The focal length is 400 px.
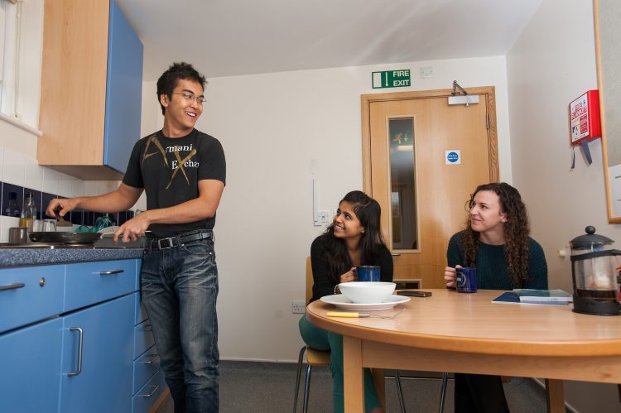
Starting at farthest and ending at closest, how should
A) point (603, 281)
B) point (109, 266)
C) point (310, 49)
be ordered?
point (310, 49) > point (109, 266) > point (603, 281)

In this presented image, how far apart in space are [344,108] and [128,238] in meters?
2.18

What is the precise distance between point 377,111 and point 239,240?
4.85ft

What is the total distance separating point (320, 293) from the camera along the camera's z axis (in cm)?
181

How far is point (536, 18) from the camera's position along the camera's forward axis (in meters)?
2.50

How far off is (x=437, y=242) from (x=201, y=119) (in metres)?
2.11

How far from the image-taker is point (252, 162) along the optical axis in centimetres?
323

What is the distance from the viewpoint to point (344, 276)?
167 cm

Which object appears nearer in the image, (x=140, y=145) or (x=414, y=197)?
(x=140, y=145)

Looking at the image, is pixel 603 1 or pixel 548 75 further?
pixel 548 75

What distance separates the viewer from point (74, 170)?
89.7 inches

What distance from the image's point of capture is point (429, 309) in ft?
3.51

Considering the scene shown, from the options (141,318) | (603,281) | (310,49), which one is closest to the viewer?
(603,281)

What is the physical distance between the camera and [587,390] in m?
1.94

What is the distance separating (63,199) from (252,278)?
165 cm

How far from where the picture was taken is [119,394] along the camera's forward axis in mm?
1665

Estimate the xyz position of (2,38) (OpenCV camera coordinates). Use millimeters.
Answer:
(-1546, -842, 2029)

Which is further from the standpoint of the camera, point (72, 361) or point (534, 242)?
point (534, 242)

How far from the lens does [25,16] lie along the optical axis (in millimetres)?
2168

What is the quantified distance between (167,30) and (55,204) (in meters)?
1.51

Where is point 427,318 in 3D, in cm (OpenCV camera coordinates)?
(27, 26, 93)

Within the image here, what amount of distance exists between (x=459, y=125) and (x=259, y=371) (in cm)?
238

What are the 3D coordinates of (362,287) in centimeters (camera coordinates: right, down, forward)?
(13, 20, 100)
